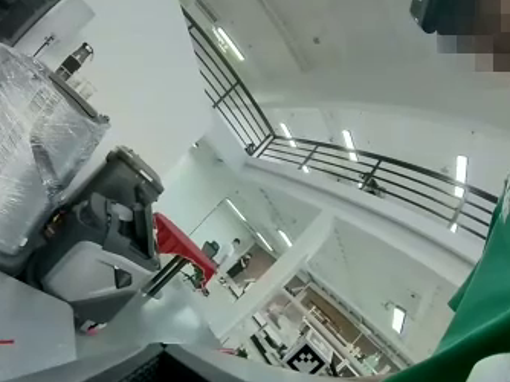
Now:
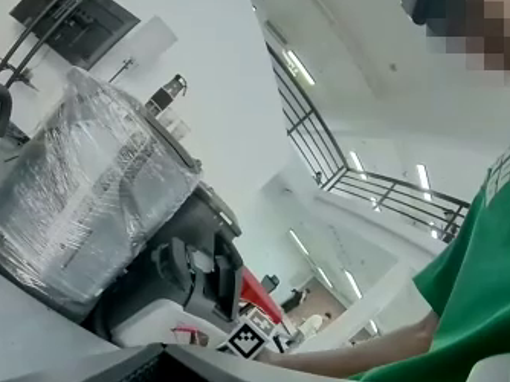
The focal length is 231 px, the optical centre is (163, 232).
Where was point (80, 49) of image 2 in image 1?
[3, 29]
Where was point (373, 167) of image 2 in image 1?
[300, 133]
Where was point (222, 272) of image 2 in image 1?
[136, 215]
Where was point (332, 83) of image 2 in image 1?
[260, 58]
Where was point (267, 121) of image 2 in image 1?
[187, 89]
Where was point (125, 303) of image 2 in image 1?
[52, 252]
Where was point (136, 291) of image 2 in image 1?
[60, 240]
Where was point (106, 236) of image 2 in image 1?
[24, 186]
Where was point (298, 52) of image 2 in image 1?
[227, 29]
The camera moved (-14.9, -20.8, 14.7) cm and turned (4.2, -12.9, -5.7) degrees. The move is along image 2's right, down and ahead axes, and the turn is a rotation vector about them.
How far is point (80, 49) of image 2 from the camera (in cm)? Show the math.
Same point in image 1: (3, 29)
Lens distortion: too large to triangulate
Depth ≈ 163.4 cm
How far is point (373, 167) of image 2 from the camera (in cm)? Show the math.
Same point in image 1: (300, 133)
Lens distortion: too large to triangulate
Depth ≈ 557.2 cm
